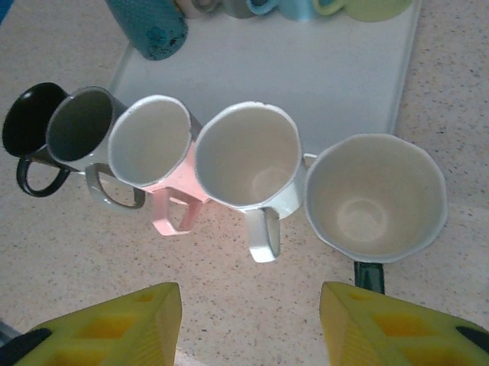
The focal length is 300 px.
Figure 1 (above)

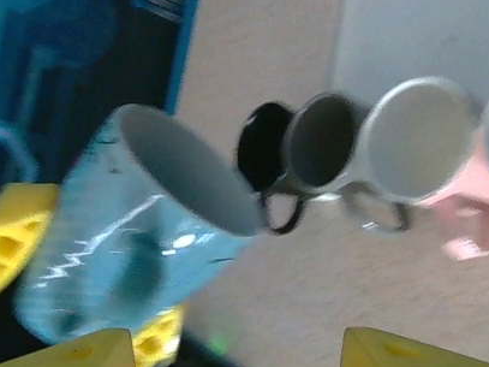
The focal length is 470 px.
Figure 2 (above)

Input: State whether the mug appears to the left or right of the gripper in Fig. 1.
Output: Right.
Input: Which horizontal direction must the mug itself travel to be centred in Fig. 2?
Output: Right.
